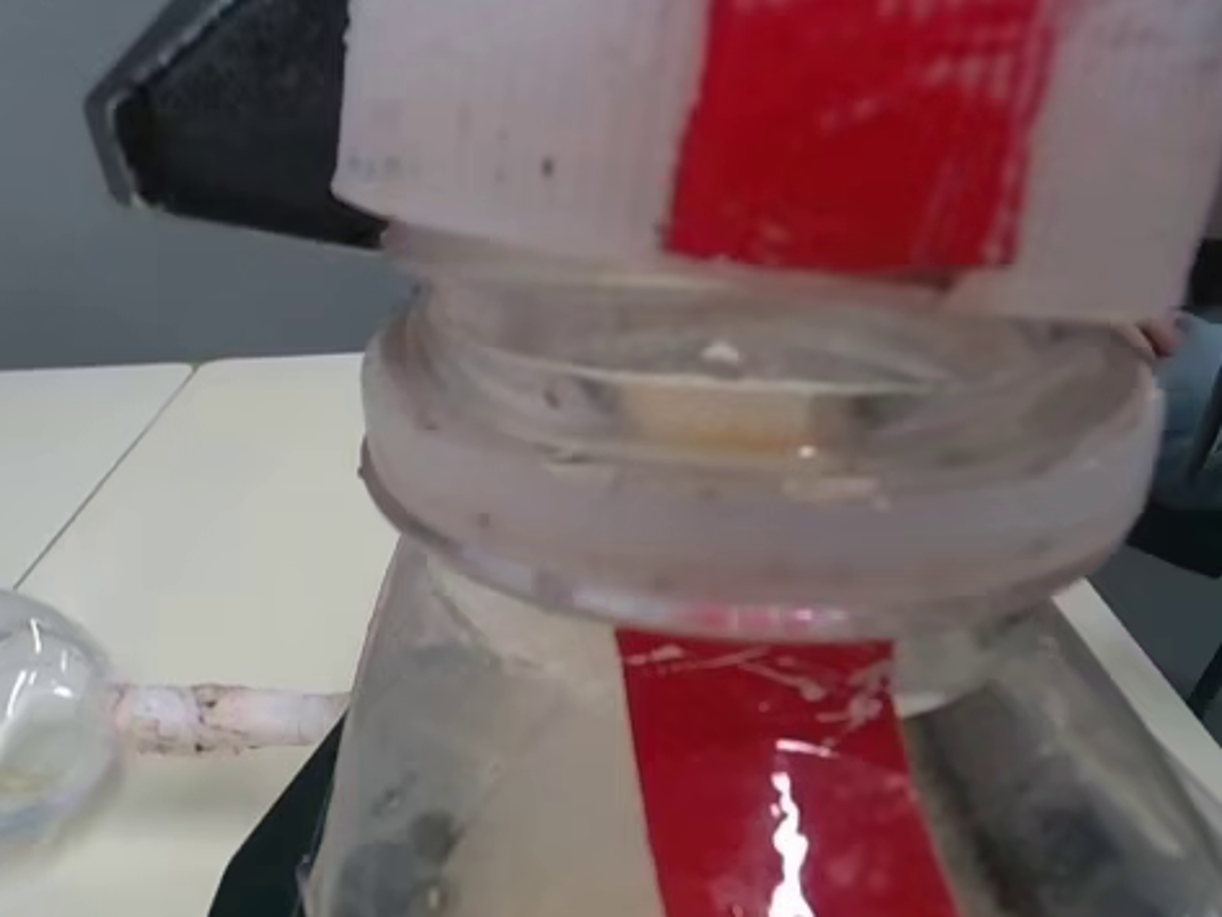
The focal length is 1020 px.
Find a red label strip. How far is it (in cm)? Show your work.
Pixel: (868, 107)
Edges: (705, 77), (1040, 110)
Apparent size = sqrt((1040 - 705)**2 + (110 - 77)**2) = 337 px
Actual size ~ 1.9 cm
Depth = focal length * actual size / apparent size = 1020 * 1.9 / 337 = 5.8 cm
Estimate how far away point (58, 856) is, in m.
0.25
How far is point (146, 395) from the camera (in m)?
0.53
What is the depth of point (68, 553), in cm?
38.5
